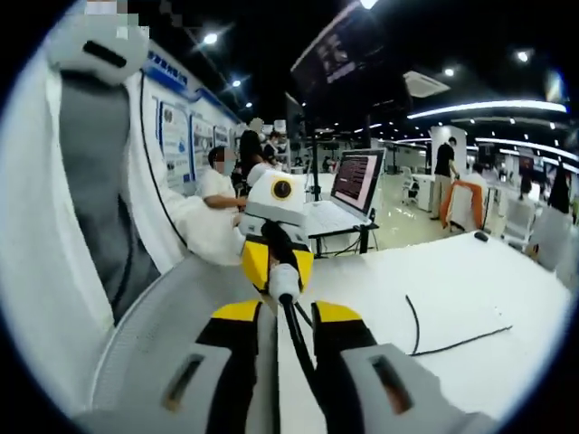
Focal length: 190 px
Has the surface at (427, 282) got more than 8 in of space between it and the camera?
Yep.

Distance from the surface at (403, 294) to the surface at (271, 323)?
36.1 cm.

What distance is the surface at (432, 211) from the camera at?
281.2 cm.

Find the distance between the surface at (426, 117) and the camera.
364.3 cm.

